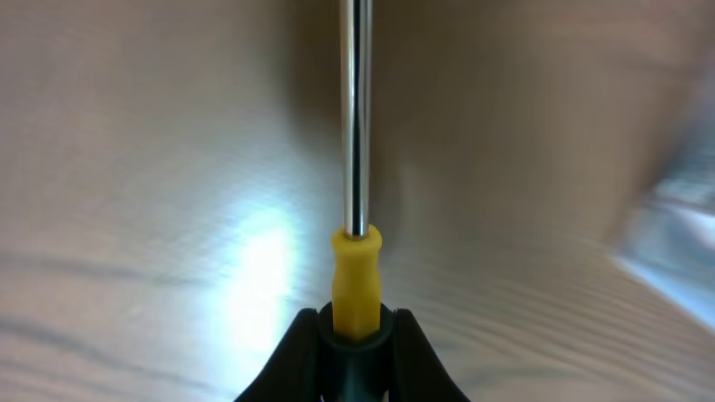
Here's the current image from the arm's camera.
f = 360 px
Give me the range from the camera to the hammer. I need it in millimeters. I can't answer that: there isn't a hammer in the photo.
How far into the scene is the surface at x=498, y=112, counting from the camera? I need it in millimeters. 192 mm
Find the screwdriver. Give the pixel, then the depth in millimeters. x=356, y=274, 76 mm
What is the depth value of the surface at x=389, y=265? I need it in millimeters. 209 mm
